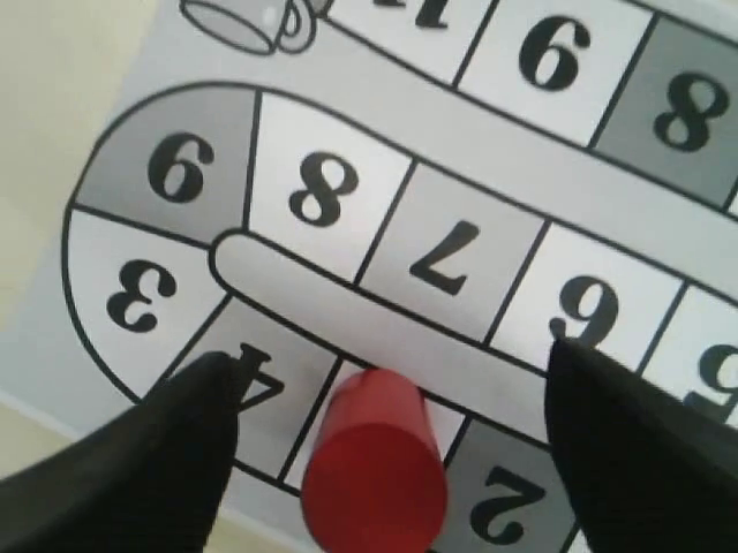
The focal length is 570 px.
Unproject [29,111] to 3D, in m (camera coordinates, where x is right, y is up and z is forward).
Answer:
(-0.109, 0.046, 0.185)

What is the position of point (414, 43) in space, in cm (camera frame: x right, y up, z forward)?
(1.5, 6.6, 17.9)

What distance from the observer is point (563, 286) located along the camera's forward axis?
18.1 centimetres

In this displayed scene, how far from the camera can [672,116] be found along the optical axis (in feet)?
0.58

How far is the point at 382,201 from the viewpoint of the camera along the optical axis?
7.13 inches

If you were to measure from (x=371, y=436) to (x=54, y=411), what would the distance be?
0.385 ft

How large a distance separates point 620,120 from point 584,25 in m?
0.03

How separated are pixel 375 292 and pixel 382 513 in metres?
0.07

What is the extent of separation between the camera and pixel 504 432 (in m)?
0.18

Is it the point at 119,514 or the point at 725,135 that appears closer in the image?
the point at 119,514

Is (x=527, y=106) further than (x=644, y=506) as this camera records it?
Yes

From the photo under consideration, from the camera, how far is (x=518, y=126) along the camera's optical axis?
0.18 m

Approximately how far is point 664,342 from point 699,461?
0.12 m

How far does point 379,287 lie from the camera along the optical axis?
0.18 metres

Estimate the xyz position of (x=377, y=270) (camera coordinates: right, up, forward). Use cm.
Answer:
(0.3, -0.5, 18.2)

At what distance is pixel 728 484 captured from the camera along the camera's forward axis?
63mm

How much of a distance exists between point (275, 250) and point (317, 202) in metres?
0.02

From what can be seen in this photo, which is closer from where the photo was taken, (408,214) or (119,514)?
(119,514)

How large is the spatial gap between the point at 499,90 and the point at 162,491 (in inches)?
5.78

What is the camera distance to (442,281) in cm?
18.2

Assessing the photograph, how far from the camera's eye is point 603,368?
0.10 meters
